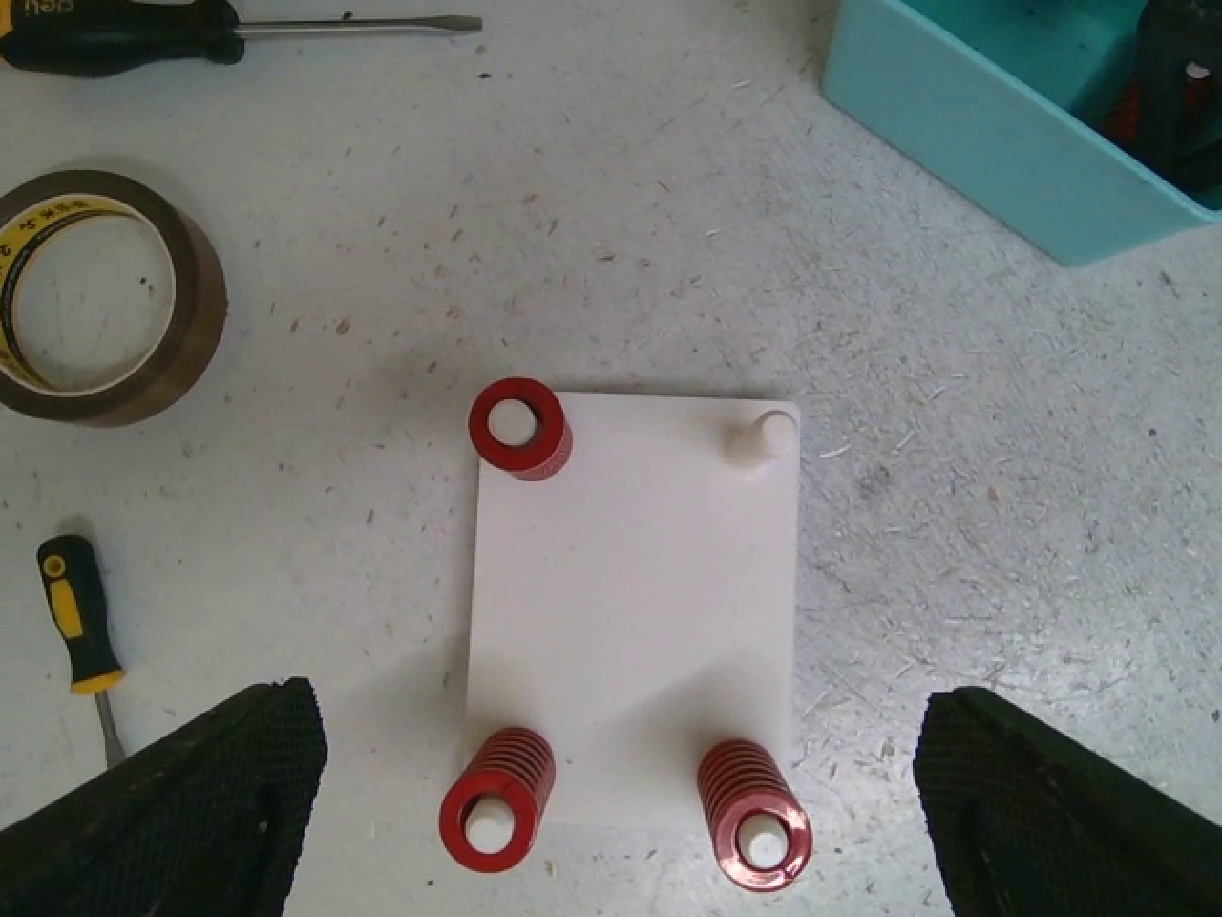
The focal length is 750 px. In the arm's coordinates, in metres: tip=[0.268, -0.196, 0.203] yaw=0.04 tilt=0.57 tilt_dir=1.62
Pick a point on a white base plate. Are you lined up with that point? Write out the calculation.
White base plate: pixel (634, 600)
Going straight down, the gripper lands at: (634, 618)
Error right in the picture: about 0.000 m
Error up in the picture: about 0.007 m
Picture right, in the arm's axes = (cos(yaw), sin(yaw)) = (cos(0.04), sin(0.04)) = (0.999, 0.040)
Picture up, in the arm's axes = (-sin(yaw), cos(yaw)) = (-0.040, 0.999)
Move = error right * picture right + error up * picture up = 0.000 * (0.999, 0.040) + 0.007 * (-0.040, 0.999) = (0.000, 0.007) m
Target = tip + move = (0.268, -0.196) + (0.000, 0.007) = (0.268, -0.189) m
Distance to move = sqrt(0.000^2 + 0.007^2) = 0.007 m
Lined up (within 0.02 m)? 0.007 < 0.02, so yes
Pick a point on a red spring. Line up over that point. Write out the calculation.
Red spring: pixel (745, 791)
Going straight down, the gripper lands at: (634, 618)
Error right in the picture: about 0.033 m
Error up in the picture: about -0.047 m
Picture right, in the arm's axes = (cos(yaw), sin(yaw)) = (cos(0.04), sin(0.04)) = (0.999, 0.040)
Picture up, in the arm's axes = (-sin(yaw), cos(yaw)) = (-0.040, 0.999)
Move = error right * picture right + error up * picture up = 0.033 * (0.999, 0.040) + (-0.047) * (-0.040, 0.999) = (0.035, -0.046) m
Target = tip + move = (0.268, -0.196) + (0.035, -0.046) = (0.303, -0.242) m
Distance to move = sqrt(0.035^2 + (-0.046)^2) = 0.058 m
Already lined up (within 0.02 m)? 0.058 >= 0.02, so no
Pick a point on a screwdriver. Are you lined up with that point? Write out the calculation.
Screwdriver: pixel (155, 29)
Going straight down, the gripper lands at: (634, 618)
Error right in the picture: about -0.190 m
Error up in the picture: about 0.234 m
Picture right, in the arm's axes = (cos(yaw), sin(yaw)) = (cos(0.04), sin(0.04)) = (0.999, 0.040)
Picture up, in the arm's axes = (-sin(yaw), cos(yaw)) = (-0.040, 0.999)
Move = error right * picture right + error up * picture up = -0.190 * (0.999, 0.040) + 0.234 * (-0.040, 0.999) = (-0.199, 0.226) m
Target = tip + move = (0.268, -0.196) + (-0.199, 0.226) = (0.069, 0.030) m
Distance to move = sqrt((-0.199)^2 + 0.226^2) = 0.301 m
Lined up (within 0.02 m)? 0.301 >= 0.02, so no
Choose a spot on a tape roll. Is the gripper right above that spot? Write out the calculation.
Tape roll: pixel (58, 201)
Going straight down, the gripper lands at: (634, 618)
Error right in the picture: about -0.228 m
Error up in the picture: about 0.164 m
Picture right, in the arm's axes = (cos(yaw), sin(yaw)) = (cos(0.04), sin(0.04)) = (0.999, 0.040)
Picture up, in the arm's axes = (-sin(yaw), cos(yaw)) = (-0.040, 0.999)
Move = error right * picture right + error up * picture up = -0.228 * (0.999, 0.040) + 0.164 * (-0.040, 0.999) = (-0.234, 0.155) m
Target = tip + move = (0.268, -0.196) + (-0.234, 0.155) = (0.034, -0.041) m
Distance to move = sqrt((-0.234)^2 + 0.155^2) = 0.281 m
Lined up (within 0.02 m)? 0.281 >= 0.02, so no
